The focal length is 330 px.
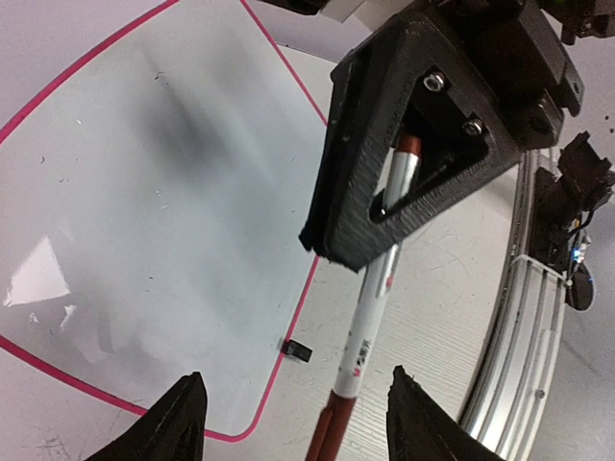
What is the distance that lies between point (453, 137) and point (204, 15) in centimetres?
24.6

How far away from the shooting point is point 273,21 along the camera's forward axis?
2.093ft

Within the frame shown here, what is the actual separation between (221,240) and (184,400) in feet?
0.565

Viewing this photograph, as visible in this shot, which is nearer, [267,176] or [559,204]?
[267,176]

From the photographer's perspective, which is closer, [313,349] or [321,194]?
[321,194]

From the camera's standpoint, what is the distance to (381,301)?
10.7cm

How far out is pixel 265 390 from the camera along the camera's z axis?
0.265 metres

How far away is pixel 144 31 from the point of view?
0.194 m

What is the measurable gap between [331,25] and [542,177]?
495 mm

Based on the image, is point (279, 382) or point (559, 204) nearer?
point (279, 382)

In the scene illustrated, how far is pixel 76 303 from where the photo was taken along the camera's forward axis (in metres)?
0.153

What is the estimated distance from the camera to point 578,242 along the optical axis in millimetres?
373

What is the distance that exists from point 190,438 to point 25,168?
0.159 metres

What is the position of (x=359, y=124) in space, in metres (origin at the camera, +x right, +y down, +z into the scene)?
(0.018, -0.030, 0.094)

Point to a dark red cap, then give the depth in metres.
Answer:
[327,433], 0.106 metres

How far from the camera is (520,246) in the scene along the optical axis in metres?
0.385

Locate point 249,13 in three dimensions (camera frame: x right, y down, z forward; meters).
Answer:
(-0.051, -0.216, 0.285)

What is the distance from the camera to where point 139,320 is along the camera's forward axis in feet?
0.605
